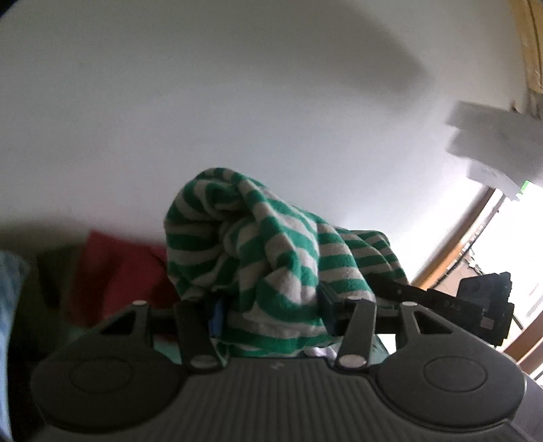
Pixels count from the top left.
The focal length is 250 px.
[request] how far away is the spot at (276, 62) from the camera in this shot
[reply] 35.1 cm
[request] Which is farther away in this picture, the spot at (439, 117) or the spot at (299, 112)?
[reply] The spot at (439, 117)
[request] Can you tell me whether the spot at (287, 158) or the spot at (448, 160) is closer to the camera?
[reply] The spot at (287, 158)
